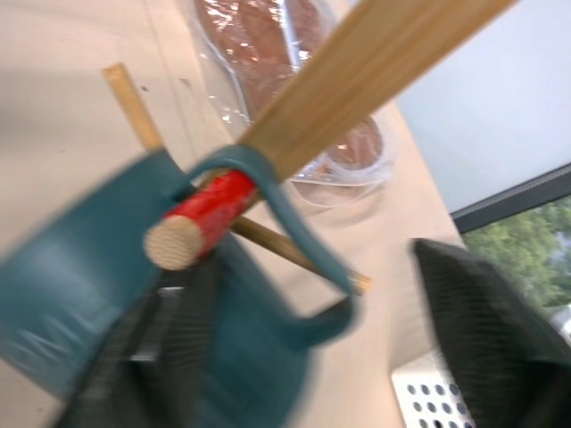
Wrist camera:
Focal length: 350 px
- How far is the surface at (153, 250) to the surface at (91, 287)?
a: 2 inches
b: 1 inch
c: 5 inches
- b: 1 inch
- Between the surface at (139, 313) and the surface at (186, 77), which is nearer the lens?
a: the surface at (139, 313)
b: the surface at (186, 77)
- a: the surface at (139, 313)
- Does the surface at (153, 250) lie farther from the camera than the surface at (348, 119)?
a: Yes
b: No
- b: No
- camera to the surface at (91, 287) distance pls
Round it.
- 3 inches
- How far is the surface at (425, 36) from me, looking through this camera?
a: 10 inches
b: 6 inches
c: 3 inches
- c: 3 inches
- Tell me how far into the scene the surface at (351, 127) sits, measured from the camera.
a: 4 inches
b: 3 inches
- a: 4 inches
